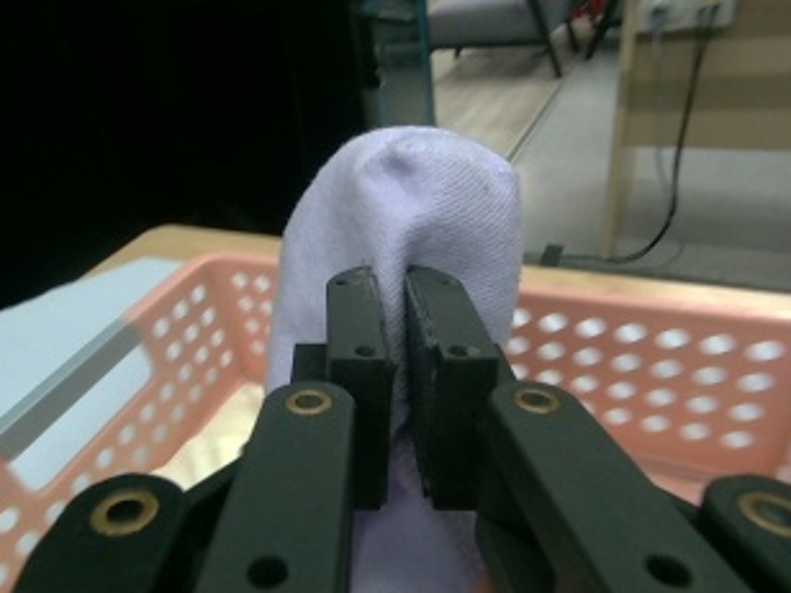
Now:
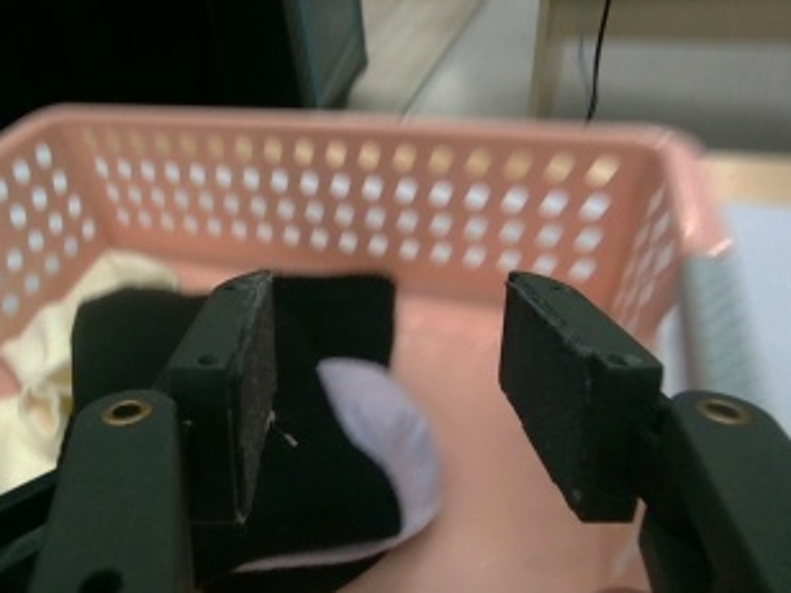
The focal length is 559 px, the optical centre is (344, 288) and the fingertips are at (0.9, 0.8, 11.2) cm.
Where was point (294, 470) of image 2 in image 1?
out of view
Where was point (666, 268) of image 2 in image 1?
out of view
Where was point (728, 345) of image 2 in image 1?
out of view
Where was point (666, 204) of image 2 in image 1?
out of view
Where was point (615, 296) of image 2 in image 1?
[777, 471]
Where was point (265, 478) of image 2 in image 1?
out of view
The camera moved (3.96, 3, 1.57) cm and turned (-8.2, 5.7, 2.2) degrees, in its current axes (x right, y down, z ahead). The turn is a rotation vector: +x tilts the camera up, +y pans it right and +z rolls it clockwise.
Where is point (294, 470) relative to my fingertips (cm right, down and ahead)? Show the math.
Match in image 1: out of view, so can't triangulate
Depth ≈ 15.9 cm
Right of the camera = (x - centre x) × depth / focal length = (294 - 344) × 15.9 / 559 = -1.4 cm
Down from the camera = (y - centre y) × depth / focal length = (470 - 288) × 15.9 / 559 = 5.2 cm
Offset = (right, down, depth) - fingertips = (-1.4, 5.2, 15.9) - (0.9, 0.8, 11.2) = (-2.3, 4.4, 4.7) cm
If I closed now, would that point be between the fingertips? no
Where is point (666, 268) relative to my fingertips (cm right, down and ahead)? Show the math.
Match in image 1: out of view, so can't triangulate
Depth ≈ 16.4 cm
Right of the camera = (x - centre x) × depth / focal length = (666 - 344) × 16.4 / 559 = 9.4 cm
Down from the camera = (y - centre y) × depth / focal length = (268 - 288) × 16.4 / 559 = -0.6 cm
Offset = (right, down, depth) - fingertips = (9.4, -0.6, 16.4) - (0.9, 0.8, 11.2) = (8.5, -1.4, 5.2) cm
If I closed now, would that point be between the fingertips? no
